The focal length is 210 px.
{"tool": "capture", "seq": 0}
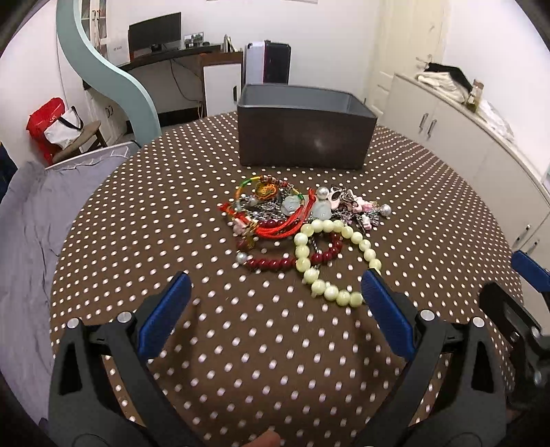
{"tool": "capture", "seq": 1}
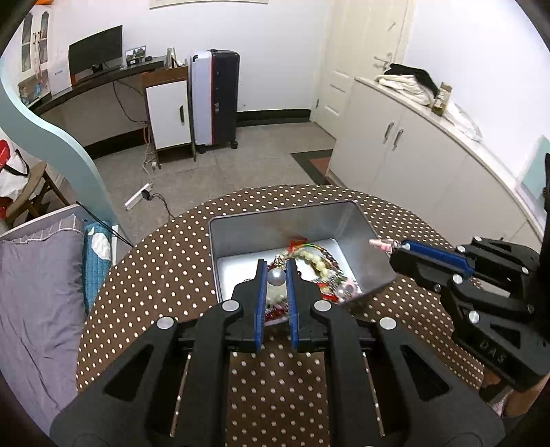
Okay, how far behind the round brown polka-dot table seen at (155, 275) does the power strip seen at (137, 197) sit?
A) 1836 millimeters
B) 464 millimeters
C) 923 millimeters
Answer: C
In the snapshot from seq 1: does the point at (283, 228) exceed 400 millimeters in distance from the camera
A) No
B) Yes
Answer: A
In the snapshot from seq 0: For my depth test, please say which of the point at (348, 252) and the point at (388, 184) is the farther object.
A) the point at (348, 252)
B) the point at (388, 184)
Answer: B
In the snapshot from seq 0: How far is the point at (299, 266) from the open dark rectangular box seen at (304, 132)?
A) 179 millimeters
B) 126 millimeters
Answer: B
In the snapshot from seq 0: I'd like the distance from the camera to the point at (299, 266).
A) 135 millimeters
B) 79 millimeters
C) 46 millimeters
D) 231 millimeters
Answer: A
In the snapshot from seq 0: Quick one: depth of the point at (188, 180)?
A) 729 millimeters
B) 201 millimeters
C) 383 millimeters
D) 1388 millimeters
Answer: B
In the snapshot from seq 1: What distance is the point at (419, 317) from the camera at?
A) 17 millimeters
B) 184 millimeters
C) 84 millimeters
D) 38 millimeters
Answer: B
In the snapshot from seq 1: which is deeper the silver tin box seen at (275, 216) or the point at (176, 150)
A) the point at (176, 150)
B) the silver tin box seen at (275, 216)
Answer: A
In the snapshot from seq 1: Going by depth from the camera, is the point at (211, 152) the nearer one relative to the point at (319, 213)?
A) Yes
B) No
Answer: B
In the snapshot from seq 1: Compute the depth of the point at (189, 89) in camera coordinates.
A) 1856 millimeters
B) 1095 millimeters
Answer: B
